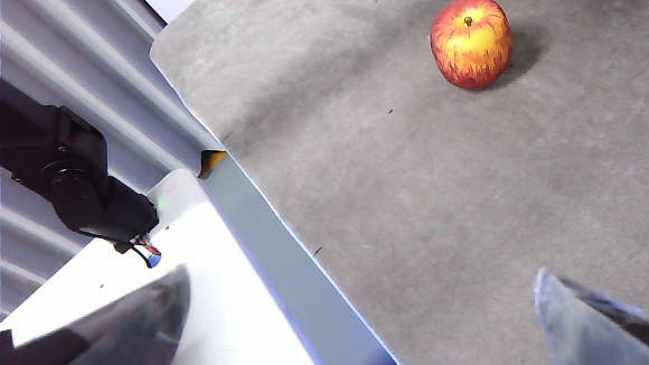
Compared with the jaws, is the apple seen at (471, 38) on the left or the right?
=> right
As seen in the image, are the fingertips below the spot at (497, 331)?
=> no
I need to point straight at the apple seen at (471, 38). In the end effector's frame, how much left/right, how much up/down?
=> right by 8.8cm, then up by 3.4cm
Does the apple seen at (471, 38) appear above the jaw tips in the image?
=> yes
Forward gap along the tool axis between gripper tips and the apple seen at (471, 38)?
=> roughly 32.3cm
